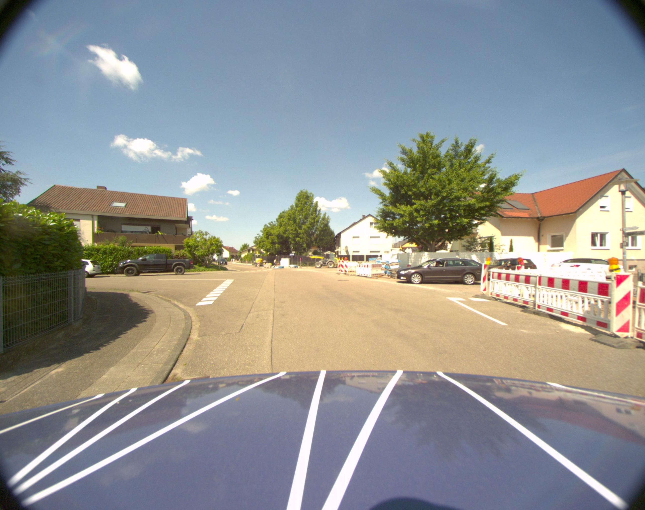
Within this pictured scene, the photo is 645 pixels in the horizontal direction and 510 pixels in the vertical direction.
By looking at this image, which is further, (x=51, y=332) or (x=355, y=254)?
(x=355, y=254)

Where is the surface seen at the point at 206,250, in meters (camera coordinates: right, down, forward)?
(-13.57, -0.76, 26.25)

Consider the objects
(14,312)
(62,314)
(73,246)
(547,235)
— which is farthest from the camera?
(547,235)

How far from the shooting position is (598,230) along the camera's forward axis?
1862 centimetres

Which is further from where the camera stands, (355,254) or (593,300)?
(355,254)

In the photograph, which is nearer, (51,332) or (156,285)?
(51,332)

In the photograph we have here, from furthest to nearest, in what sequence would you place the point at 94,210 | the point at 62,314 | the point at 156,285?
the point at 94,210 → the point at 156,285 → the point at 62,314

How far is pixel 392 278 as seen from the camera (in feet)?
59.9

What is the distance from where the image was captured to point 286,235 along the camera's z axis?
4349 cm

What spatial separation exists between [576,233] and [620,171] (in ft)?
20.3

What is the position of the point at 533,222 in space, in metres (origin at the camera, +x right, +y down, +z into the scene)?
(19.43, -3.22, 21.02)

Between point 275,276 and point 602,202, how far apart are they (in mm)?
27674

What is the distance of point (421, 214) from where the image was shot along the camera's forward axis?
50.3 ft

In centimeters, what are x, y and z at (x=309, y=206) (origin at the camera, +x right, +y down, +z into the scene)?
(-264, -936, 4188)

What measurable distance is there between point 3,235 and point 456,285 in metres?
15.8

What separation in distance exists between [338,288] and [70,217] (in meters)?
31.9

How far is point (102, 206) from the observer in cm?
2689

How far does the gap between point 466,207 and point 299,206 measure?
104 feet

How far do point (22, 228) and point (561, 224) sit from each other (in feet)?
97.7

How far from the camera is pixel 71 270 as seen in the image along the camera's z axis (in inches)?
185

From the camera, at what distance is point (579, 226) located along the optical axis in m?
18.3

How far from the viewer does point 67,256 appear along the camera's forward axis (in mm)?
4920

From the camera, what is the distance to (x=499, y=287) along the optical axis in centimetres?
772
